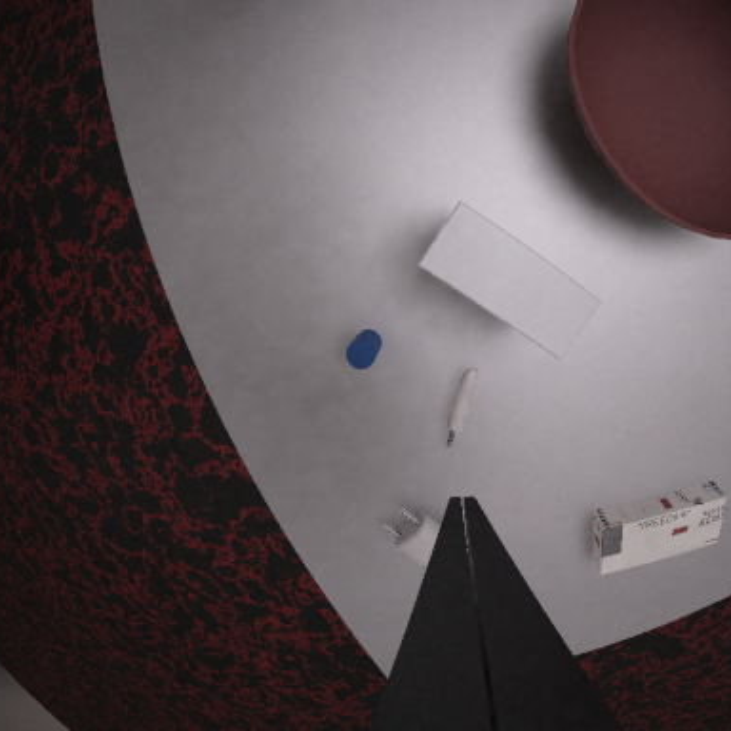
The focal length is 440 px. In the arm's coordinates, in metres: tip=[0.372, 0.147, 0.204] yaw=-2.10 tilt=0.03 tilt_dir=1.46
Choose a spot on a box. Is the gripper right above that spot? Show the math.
Box: pixel (509, 280)
Going straight down, the gripper lands at: (453, 368)
Gap right in the image ~ 0.021 m
Gap up in the image ~ 0.065 m
Image right, in the arm's axes = (cos(yaw), sin(yaw)) = (cos(-2.10), sin(-2.10)) = (-0.505, -0.863)
Image up, in the arm's axes = (-sin(yaw), cos(yaw)) = (0.863, -0.505)
Move = gap right * image right + gap up * image up = 0.021 * (-0.505, -0.863) + 0.065 * (0.863, -0.505) = (0.045, -0.051) m
Target = tip + move = (0.372, 0.147) + (0.045, -0.051) = (0.417, 0.096) m
Distance to move = sqrt(0.045**2 + (-0.051)**2) = 0.068 m
Lined up (within 0.02 m)? 0.068 >= 0.02, so no
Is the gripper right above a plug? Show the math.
Plug: pixel (461, 402)
Going straight down, the gripper lands at: (453, 368)
Gap right in the image ~ 0.005 m
Gap up in the image ~ -0.019 m
Image right, in the arm's axes = (cos(yaw), sin(yaw)) = (cos(-2.10), sin(-2.10)) = (-0.505, -0.863)
Image up, in the arm's axes = (-sin(yaw), cos(yaw)) = (0.863, -0.505)
Move = gap right * image right + gap up * image up = 0.005 * (-0.505, -0.863) + (-0.019) * (0.863, -0.505) = (-0.019, 0.005) m
Target = tip + move = (0.372, 0.147) + (-0.019, 0.005) = (0.353, 0.152) m
Distance to move = sqrt((-0.019)**2 + 0.005**2) = 0.01965 m
Lined up (within 0.02 m)? 0.01965 < 0.02, so yes
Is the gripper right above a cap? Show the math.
Cap: pixel (364, 349)
Going straight down, the gripper lands at: (453, 368)
Gap right in the image ~ -0.050 m
Gap up in the image ~ 0.020 m
Image right, in the arm's axes = (cos(yaw), sin(yaw)) = (cos(-2.10), sin(-2.10)) = (-0.505, -0.863)
Image up, in the arm's axes = (-sin(yaw), cos(yaw)) = (0.863, -0.505)
Move = gap right * image right + gap up * image up = -0.050 * (-0.505, -0.863) + 0.020 * (0.863, -0.505) = (0.043, 0.033) m
Target = tip + move = (0.372, 0.147) + (0.043, 0.033) = (0.415, 0.180) m
Distance to move = sqrt(0.043**2 + 0.033**2) = 0.054 m
Lined up (within 0.02 m)? 0.054 >= 0.02, so no
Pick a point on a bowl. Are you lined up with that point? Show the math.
Bowl: pixel (697, 109)
Going straight down, the gripper lands at: (453, 368)
Gap right in the image ~ 0.160 m
Gap up in the image ~ 0.177 m
Image right, in the arm's axes = (cos(yaw), sin(yaw)) = (cos(-2.10), sin(-2.10)) = (-0.505, -0.863)
Image up, in the arm's axes = (-sin(yaw), cos(yaw)) = (0.863, -0.505)
Move = gap right * image right + gap up * image up = 0.160 * (-0.505, -0.863) + 0.177 * (0.863, -0.505) = (0.072, -0.227) m
Target = tip + move = (0.372, 0.147) + (0.072, -0.227) = (0.444, -0.080) m
Distance to move = sqrt(0.072**2 + (-0.227)**2) = 0.238 m
Lined up (within 0.02 m)? 0.238 >= 0.02, so no
